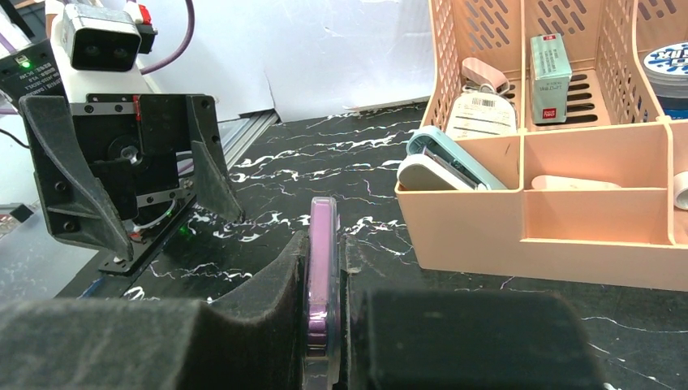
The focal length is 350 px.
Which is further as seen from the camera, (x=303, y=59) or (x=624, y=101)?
(x=303, y=59)

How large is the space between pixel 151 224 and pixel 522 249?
477mm

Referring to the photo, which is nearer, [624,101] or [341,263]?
[341,263]

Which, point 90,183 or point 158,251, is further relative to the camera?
point 158,251

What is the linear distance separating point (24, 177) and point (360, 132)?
37.25 inches

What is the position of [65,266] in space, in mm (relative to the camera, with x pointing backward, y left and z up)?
(-522, 419, -102)

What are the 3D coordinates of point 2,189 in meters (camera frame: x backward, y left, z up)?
(-0.876, 0.859, 0.022)

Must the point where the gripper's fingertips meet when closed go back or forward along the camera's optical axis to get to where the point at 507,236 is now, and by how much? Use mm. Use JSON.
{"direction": "forward", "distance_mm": 95}

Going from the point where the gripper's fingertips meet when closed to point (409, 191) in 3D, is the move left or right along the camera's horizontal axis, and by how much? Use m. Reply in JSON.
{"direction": "right", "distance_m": 0.054}

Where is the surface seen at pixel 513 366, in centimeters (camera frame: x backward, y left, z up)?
(-2.9, -1.4, -1.4)

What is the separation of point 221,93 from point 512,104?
54.7cm

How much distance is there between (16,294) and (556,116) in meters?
0.756

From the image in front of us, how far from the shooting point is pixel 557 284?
0.834ft

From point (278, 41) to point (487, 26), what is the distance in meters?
0.331

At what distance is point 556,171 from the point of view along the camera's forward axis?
0.262 metres

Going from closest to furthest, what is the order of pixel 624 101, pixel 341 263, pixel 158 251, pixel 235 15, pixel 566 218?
1. pixel 341 263
2. pixel 566 218
3. pixel 624 101
4. pixel 158 251
5. pixel 235 15

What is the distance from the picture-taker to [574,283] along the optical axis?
251mm

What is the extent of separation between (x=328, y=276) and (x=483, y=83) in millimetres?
415

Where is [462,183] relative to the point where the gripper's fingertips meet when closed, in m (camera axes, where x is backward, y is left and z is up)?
(-0.099, -0.091, 0.028)

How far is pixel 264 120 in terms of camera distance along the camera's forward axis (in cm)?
69.8

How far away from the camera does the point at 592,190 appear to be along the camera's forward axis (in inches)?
8.96

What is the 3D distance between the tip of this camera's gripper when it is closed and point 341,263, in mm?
44

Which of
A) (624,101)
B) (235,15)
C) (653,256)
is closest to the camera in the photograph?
(653,256)

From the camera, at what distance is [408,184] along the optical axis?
0.254 metres

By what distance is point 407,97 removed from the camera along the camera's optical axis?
0.530 meters

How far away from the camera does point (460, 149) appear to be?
0.269 metres

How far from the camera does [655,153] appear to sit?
22.2 cm
